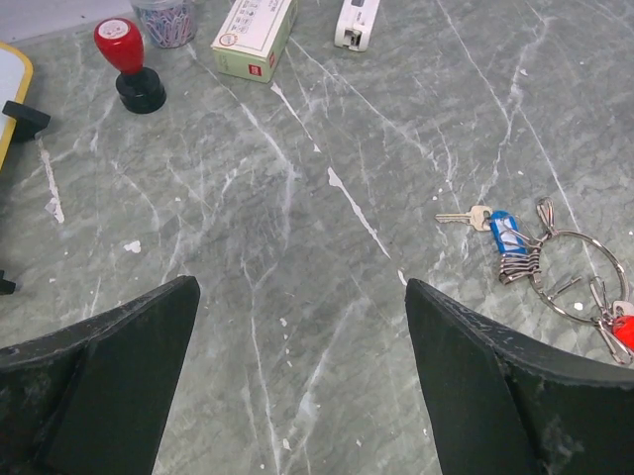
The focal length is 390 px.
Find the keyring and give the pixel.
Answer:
(584, 273)

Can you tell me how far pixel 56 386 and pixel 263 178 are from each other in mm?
285

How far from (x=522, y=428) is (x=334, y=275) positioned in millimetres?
240

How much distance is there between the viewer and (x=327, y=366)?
280 millimetres

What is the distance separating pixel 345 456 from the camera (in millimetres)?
256

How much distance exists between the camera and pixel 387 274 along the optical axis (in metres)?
0.31

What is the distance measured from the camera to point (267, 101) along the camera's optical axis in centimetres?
38.3

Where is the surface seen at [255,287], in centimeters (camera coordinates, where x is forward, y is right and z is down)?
(30.2, -4.7, 3.7)

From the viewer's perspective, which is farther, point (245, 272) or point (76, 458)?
point (245, 272)

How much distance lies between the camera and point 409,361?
285 mm

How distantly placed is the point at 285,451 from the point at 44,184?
0.29m

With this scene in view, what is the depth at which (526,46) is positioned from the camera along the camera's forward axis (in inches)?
17.50

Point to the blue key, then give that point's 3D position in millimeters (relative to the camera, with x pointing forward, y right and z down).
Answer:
[503, 233], at (330, 160, -6)

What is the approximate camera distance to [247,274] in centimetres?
30.6

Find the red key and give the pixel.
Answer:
[623,330]

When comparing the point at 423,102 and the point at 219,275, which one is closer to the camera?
the point at 219,275

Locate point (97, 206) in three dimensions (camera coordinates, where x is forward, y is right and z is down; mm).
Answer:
(322, -183, -28)

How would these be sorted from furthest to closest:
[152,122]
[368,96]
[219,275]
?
[368,96], [152,122], [219,275]

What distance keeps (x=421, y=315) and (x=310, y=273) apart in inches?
7.26

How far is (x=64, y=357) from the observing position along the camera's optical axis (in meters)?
0.07
